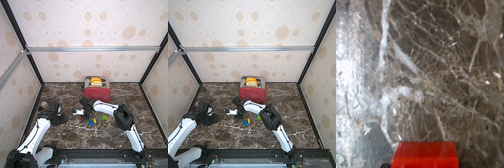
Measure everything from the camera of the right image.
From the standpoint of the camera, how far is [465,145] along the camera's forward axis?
0.105 metres

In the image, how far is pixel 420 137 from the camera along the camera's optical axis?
10.7 centimetres

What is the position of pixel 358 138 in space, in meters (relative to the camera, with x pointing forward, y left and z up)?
(0.111, 0.036, -0.029)

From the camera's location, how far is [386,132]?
10.8 cm

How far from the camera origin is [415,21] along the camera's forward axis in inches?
3.97

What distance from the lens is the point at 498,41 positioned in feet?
0.319

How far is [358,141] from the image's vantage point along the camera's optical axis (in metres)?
0.111

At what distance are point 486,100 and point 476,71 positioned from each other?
0.016 metres

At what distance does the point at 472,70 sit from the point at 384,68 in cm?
5.0

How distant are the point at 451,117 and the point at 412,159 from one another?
0.031 meters

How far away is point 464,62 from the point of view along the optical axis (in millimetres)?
100

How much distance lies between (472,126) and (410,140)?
0.118ft

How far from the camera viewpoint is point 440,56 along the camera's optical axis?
0.332ft

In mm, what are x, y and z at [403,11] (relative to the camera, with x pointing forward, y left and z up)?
(101, 9, 39)

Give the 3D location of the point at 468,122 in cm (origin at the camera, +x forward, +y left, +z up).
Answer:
(10.3, -2.8, -2.0)

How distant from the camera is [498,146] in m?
0.103
